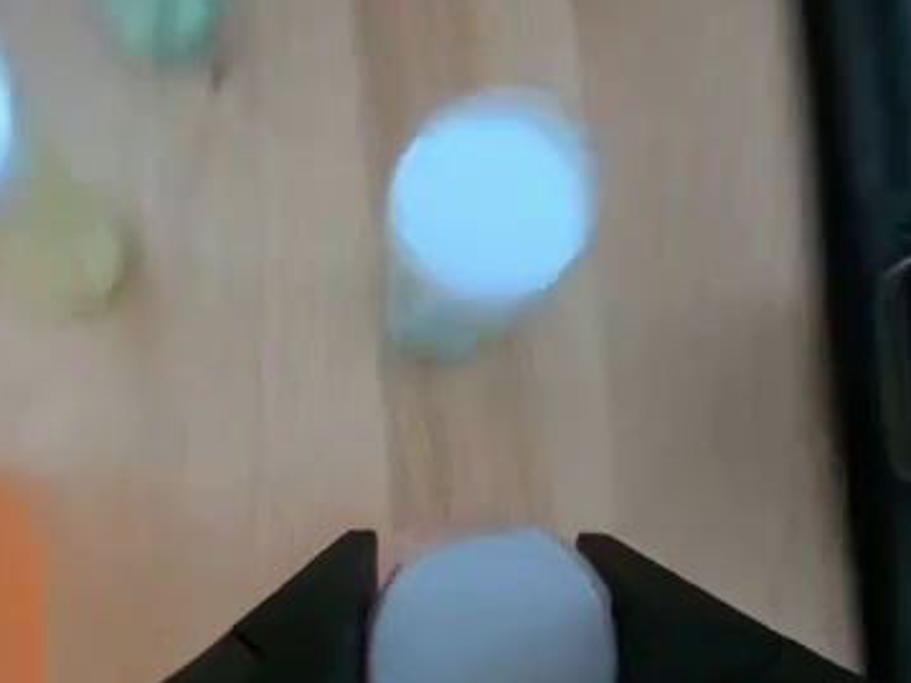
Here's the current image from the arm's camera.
Distance from the claw tips to the bottle is estimated at one inch.
